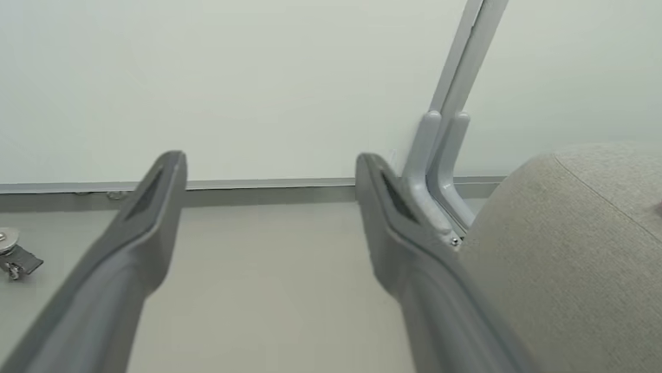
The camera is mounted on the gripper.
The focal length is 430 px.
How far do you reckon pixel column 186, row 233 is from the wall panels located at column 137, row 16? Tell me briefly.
roughly 38.3 cm
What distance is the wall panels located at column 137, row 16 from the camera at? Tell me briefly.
It's about 54.8 cm away.
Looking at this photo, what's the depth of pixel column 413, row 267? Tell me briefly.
The depth is 7.7 cm.
